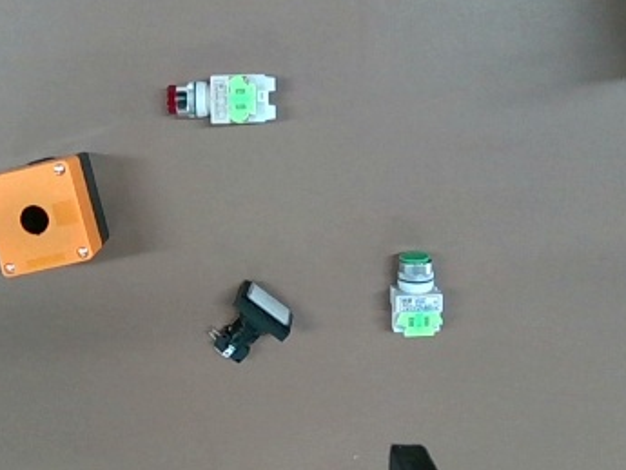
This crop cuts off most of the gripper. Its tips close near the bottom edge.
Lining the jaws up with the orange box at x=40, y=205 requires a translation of 13 centimetres left and 2 centimetres up.
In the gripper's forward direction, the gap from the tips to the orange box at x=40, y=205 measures 35 centimetres.
